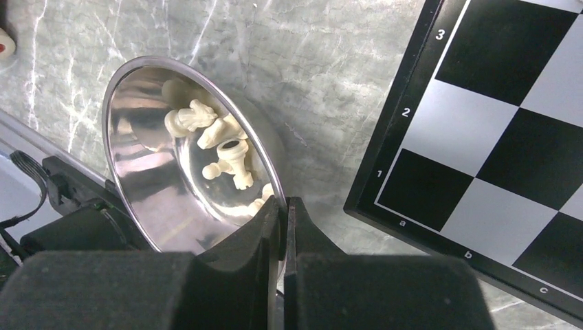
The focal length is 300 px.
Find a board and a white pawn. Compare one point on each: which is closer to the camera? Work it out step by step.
Board: pixel (468, 185), depth ≈ 12.6 cm
White pawn: pixel (225, 130), depth ≈ 17.0 cm
Depths: 12.6 < 17.0
Answer: board
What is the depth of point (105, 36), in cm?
21.3
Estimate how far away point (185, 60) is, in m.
0.189
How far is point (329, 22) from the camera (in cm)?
14.3
